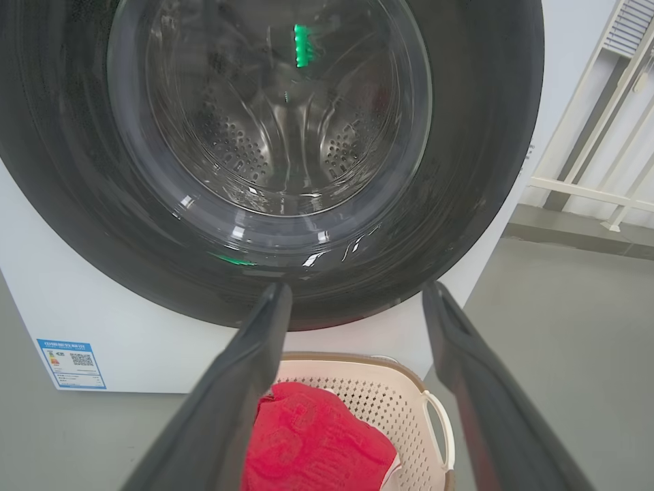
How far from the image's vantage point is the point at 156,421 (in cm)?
48.7

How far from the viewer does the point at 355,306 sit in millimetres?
417

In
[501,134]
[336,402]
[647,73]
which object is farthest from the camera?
[647,73]

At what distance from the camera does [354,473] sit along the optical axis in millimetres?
402

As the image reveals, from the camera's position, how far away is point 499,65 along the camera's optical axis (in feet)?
0.935

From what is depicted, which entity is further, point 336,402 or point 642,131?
point 642,131

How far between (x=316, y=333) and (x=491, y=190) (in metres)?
0.314

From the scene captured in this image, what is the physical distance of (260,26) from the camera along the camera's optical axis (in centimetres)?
32.2

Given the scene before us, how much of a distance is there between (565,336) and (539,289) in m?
0.222

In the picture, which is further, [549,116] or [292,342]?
[292,342]

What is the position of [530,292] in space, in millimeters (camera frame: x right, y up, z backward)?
(707, -163, -1071)

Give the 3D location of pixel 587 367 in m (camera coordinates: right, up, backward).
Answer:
(0.731, -0.341, -0.827)

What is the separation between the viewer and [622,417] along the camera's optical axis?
0.701m

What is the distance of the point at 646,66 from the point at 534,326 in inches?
41.01

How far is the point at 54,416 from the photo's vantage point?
465 millimetres

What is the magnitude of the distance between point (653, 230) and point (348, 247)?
176.7 centimetres

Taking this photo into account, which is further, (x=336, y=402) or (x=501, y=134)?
(x=336, y=402)

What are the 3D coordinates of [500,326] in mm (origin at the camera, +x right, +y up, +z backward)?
(494, -230, -884)

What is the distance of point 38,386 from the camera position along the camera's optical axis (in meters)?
0.492

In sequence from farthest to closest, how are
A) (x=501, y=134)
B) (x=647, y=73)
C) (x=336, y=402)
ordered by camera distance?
(x=647, y=73), (x=336, y=402), (x=501, y=134)

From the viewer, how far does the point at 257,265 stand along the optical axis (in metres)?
0.419

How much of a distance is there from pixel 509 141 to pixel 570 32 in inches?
4.22

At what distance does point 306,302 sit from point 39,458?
40.5cm
